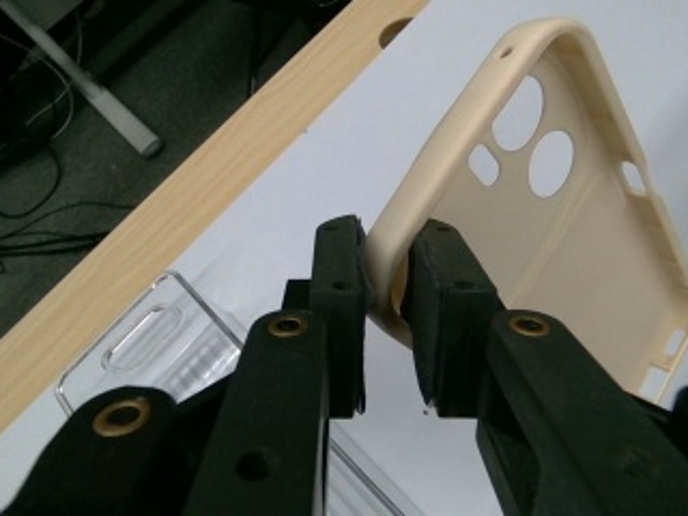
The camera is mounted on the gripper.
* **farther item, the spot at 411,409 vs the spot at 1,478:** The spot at 1,478
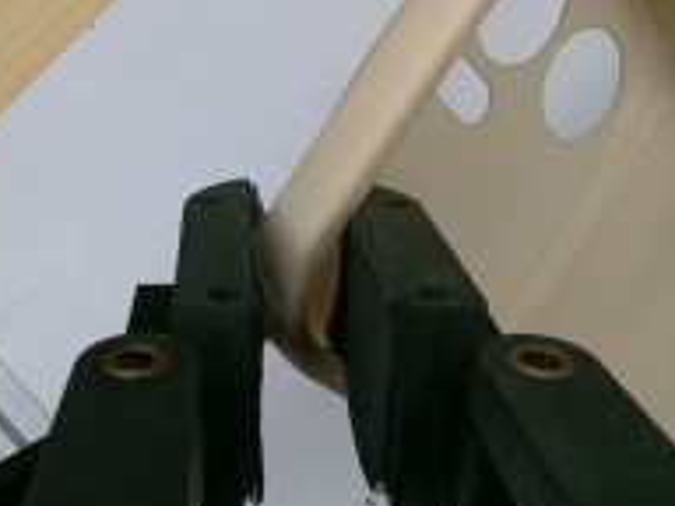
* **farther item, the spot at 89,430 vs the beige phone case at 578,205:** The beige phone case at 578,205
